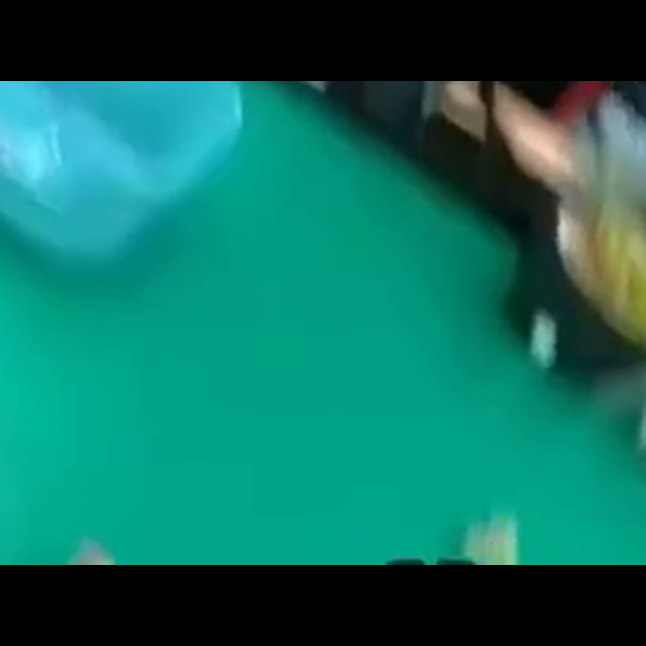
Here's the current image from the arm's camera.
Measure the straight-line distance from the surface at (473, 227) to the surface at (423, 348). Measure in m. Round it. 0.13 m
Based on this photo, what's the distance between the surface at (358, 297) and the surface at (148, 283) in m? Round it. 0.11 m
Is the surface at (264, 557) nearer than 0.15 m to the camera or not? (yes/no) no
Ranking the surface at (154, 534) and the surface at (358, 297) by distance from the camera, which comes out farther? the surface at (358, 297)
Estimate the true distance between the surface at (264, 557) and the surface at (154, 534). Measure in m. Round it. 0.04 m
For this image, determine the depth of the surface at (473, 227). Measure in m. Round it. 0.57 m
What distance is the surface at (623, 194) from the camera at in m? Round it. 0.50 m
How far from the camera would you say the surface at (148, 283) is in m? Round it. 0.40 m
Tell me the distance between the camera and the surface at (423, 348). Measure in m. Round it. 0.47 m
